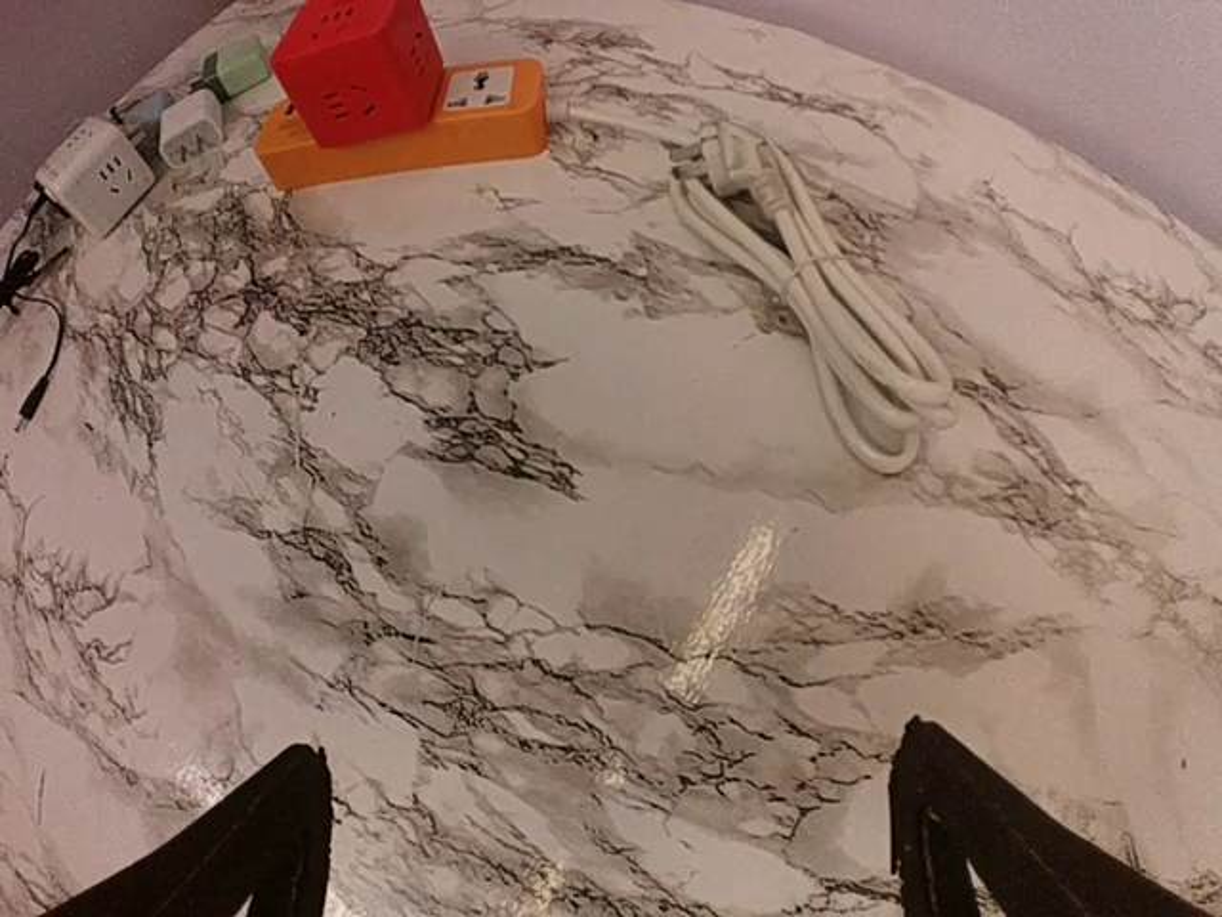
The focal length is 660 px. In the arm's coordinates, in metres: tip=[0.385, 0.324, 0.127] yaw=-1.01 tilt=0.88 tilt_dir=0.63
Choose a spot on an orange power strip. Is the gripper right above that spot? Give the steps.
Orange power strip: at (489, 119)
Spot straight below the gripper: (632, 759)
Error right in the image ≈ -0.056 m
Error up in the image ≈ 0.271 m
Image right, in the arm's axes = (cos(yaw), sin(yaw)) = (cos(-1.01), sin(-1.01)) = (0.532, -0.847)
Image up, in the arm's axes = (-sin(yaw), cos(yaw)) = (0.847, 0.532)
Move = error right · image right + error up · image up = -0.056 · (0.532, -0.847) + 0.271 · (0.847, 0.532) = (0.200, 0.192) m
New position = tip + move = (0.385, 0.324) + (0.200, 0.192) = (0.585, 0.516) m
Length of the move = √(0.200² + 0.192²) = 0.277 m
Lined up (within 0.02 m)? 0.277 ≥ 0.02, so no
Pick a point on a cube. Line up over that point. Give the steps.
Cube: at (358, 67)
Spot straight below the gripper: (632, 759)
Error right in the image ≈ -0.105 m
Error up in the image ≈ 0.263 m
Image right, in the arm's axes = (cos(yaw), sin(yaw)) = (cos(-1.01), sin(-1.01)) = (0.532, -0.847)
Image up, in the arm's axes = (-sin(yaw), cos(yaw)) = (0.847, 0.532)
Move = error right · image right + error up · image up = -0.105 · (0.532, -0.847) + 0.263 · (0.847, 0.532) = (0.167, 0.229) m
New position = tip + move = (0.385, 0.324) + (0.167, 0.229) = (0.552, 0.553) m
Length of the move = √(0.167² + 0.229²) = 0.283 m
Lined up before the move (within 0.02 m)? 0.283 ≥ 0.02, so no
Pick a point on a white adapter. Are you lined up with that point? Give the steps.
White adapter: at (96, 176)
Spot straight below the gripper: (632, 759)
Error right in the image ≈ -0.316 m
Error up in the image ≈ 0.294 m
Image right, in the arm's axes = (cos(yaw), sin(yaw)) = (cos(-1.01), sin(-1.01)) = (0.532, -0.847)
Image up, in the arm's axes = (-sin(yaw), cos(yaw)) = (0.847, 0.532)
Move = error right · image right + error up · image up = -0.316 · (0.532, -0.847) + 0.294 · (0.847, 0.532) = (0.081, 0.424) m
New position = tip + move = (0.385, 0.324) + (0.081, 0.424) = (0.466, 0.748) m
Length of the move = √(0.081² + 0.424²) = 0.432 m
Lined up (within 0.02 m)? 0.432 ≥ 0.02, so no
